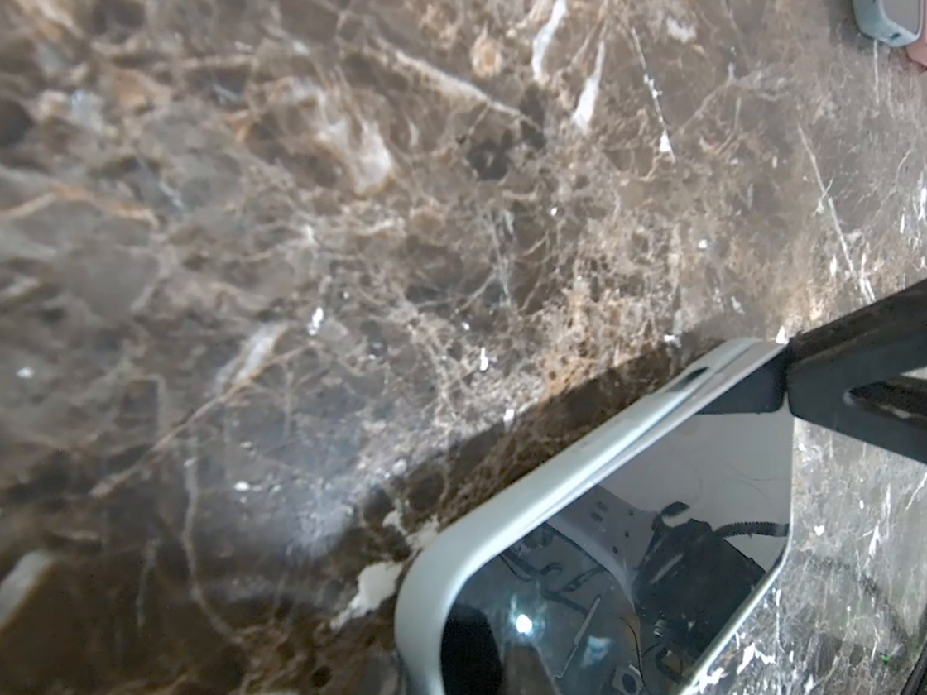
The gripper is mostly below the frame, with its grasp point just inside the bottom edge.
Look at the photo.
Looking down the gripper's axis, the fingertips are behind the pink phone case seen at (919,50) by 0.270 m.
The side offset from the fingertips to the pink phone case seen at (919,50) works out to 0.253 m right.
